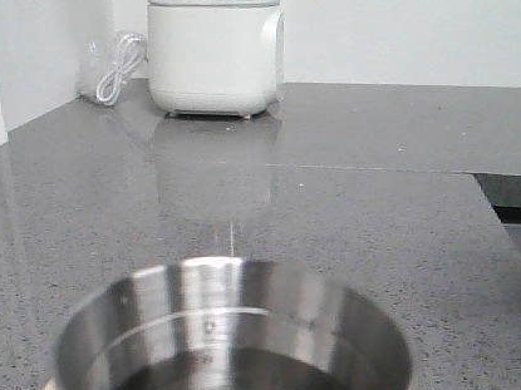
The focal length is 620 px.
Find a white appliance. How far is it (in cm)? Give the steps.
Pixel: (216, 43)
Endpoints: (148, 55), (283, 55)
Span in the image = 283 - 148 = 135 px
Actual span ≈ 20.8 cm
Depth = focal length * actual span / span in the image = 620 * 20.8 / 135 = 95.5 cm
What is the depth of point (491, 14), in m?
1.146
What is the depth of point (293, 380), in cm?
11.6
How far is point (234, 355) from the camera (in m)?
0.119
